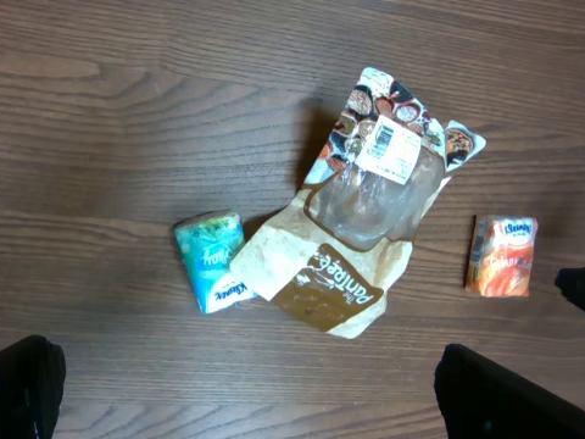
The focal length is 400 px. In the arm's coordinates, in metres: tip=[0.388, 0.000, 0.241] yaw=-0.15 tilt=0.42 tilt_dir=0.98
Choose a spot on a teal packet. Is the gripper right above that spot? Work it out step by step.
Teal packet: at (211, 238)
Spot straight below the gripper: (193, 243)
Gap right in the picture ≈ 0.015 m
Gap up in the picture ≈ 0.004 m
Picture right, in the arm's axes = (cos(yaw), sin(yaw)) = (cos(-0.15), sin(-0.15)) = (0.989, -0.149)
Picture up, in the arm's axes = (-sin(yaw), cos(yaw)) = (0.149, 0.989)
Move = gap right × picture right + gap up × picture up = 0.015 × (0.989, -0.149) + 0.004 × (0.149, 0.989) = (0.015, 0.002) m
Goal = tip + move = (0.388, 0.000) + (0.015, 0.002) = (0.403, 0.002) m
Distance to move = √(0.015² + 0.002²) = 0.015 m
Lined up (within 0.02 m)? 0.015 < 0.02, so yes
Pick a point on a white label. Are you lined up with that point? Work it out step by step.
White label: at (386, 157)
Spot straight below the gripper: (193, 243)
Gap right in the picture ≈ 0.141 m
Gap up in the picture ≈ 0.068 m
Picture right, in the arm's axes = (cos(yaw), sin(yaw)) = (cos(-0.15), sin(-0.15)) = (0.989, -0.149)
Picture up, in the arm's axes = (-sin(yaw), cos(yaw)) = (0.149, 0.989)
Move = gap right × picture right + gap up × picture up = 0.141 × (0.989, -0.149) + 0.068 × (0.149, 0.989) = (0.150, 0.046) m
Goal = tip + move = (0.388, 0.000) + (0.150, 0.046) = (0.538, 0.046) m
Distance to move = √(0.150² + 0.046²) = 0.157 m
Lined up (within 0.02 m)? 0.157 ≥ 0.02, so no
